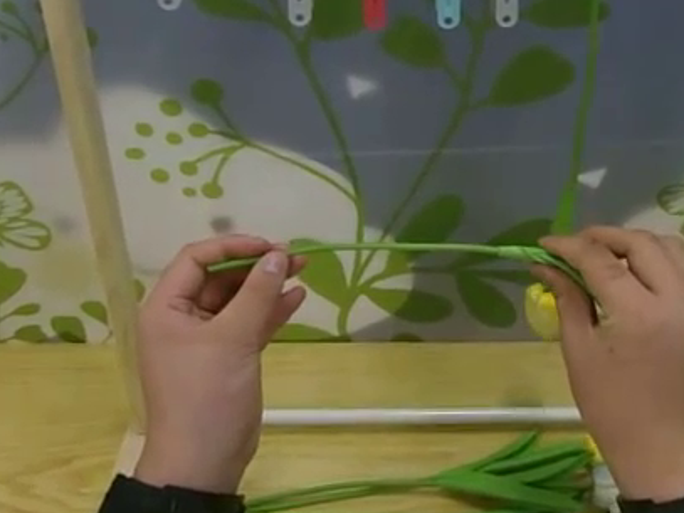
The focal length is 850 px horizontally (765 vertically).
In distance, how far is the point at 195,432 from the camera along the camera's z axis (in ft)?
1.49

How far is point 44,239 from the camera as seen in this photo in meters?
0.74

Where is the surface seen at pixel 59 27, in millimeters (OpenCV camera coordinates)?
(-155, -141, 468)

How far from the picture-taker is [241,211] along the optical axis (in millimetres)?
696

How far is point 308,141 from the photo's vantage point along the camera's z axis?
2.094 ft

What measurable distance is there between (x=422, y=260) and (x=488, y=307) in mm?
92

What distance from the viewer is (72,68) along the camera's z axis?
0.49 metres

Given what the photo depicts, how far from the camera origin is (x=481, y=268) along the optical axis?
724mm

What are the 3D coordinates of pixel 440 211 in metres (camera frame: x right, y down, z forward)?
(0.081, -0.041, 0.690)

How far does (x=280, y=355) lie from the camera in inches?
31.48

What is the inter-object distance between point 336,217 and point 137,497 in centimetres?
30.7

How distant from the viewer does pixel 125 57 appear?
23.82 inches

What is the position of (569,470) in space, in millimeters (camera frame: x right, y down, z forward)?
(173, 178, 652)

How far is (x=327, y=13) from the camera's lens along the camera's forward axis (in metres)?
0.57
